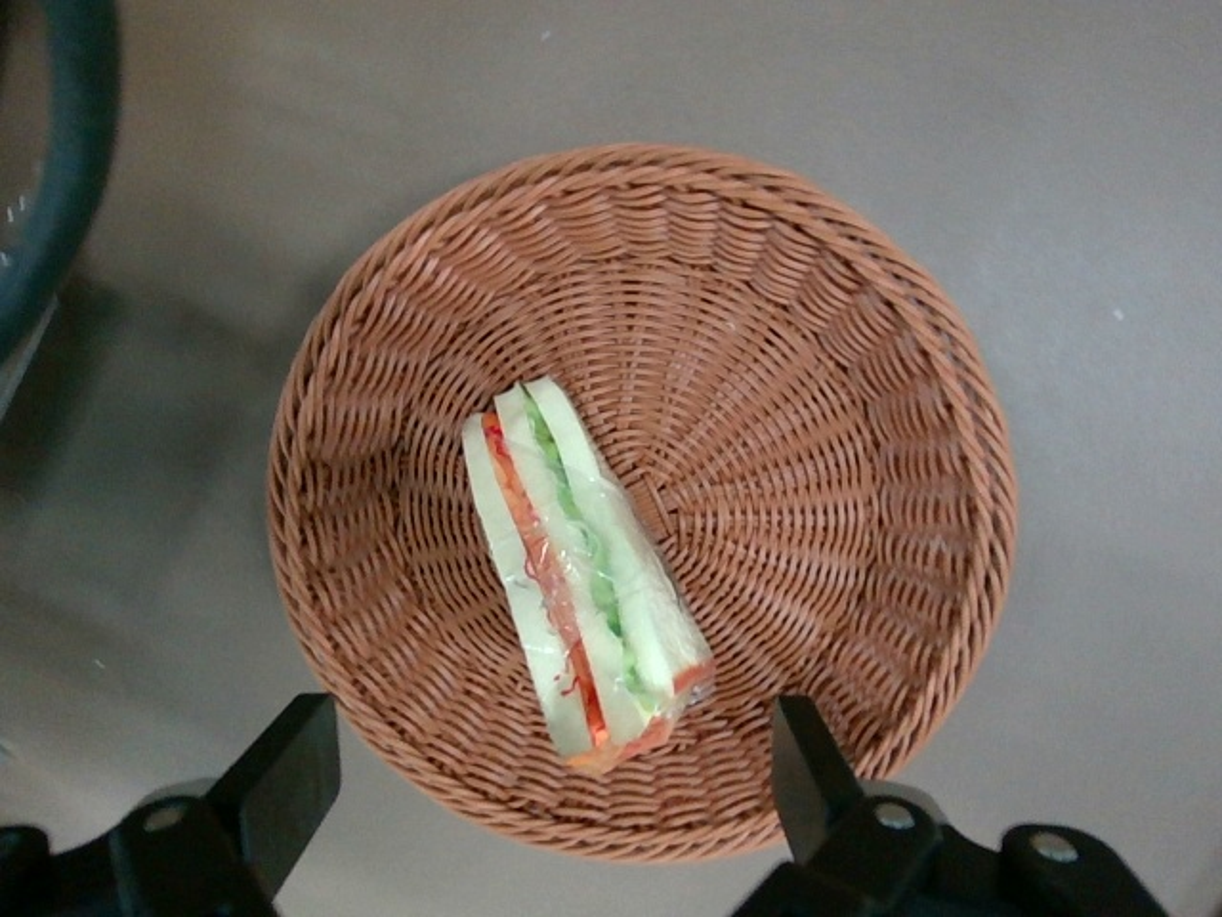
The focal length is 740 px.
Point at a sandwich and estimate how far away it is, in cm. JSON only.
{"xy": [579, 574], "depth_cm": 25.2}
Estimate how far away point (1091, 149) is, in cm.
29.8
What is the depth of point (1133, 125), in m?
0.296
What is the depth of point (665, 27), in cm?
30.1
